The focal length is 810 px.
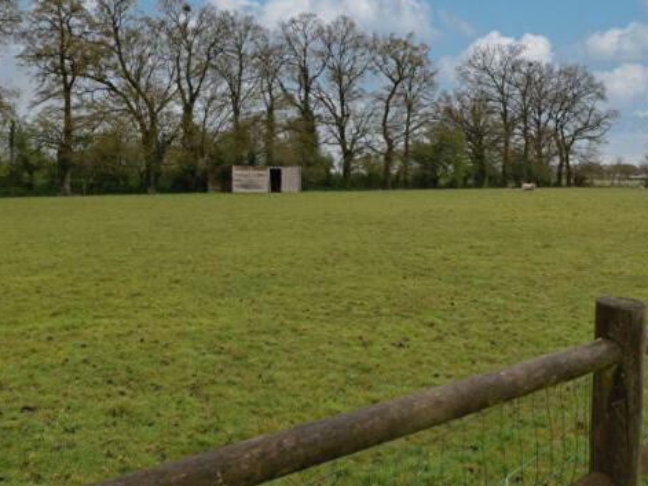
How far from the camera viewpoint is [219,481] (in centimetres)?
205

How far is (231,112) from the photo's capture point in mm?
53866

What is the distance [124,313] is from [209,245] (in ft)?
24.6

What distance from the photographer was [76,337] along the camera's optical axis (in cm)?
852

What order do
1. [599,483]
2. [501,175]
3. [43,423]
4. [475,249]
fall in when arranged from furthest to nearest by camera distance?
[501,175] → [475,249] → [43,423] → [599,483]

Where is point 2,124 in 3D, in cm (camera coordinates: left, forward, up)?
(1876, 4713, 697)

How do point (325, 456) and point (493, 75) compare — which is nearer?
point (325, 456)

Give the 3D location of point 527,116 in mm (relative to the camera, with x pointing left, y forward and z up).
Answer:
(-17094, 67370, 10699)

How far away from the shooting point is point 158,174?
51.6m

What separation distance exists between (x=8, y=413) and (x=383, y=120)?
187ft

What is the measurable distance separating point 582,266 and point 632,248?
11.4 ft

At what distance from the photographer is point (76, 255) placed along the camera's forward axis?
15584 mm

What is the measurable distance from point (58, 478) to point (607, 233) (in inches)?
699

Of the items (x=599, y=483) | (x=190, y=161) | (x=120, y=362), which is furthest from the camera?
(x=190, y=161)

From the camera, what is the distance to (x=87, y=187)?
5041cm

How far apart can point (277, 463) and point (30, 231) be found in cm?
1989

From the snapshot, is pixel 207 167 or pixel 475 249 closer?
pixel 475 249

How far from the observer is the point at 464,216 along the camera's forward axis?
2659 centimetres

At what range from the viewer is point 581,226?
73.9 feet

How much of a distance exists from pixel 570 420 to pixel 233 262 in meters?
9.27

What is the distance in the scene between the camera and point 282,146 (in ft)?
179

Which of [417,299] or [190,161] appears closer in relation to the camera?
[417,299]

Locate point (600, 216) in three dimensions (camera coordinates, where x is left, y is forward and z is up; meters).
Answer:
(-9.10, 26.72, 0.91)
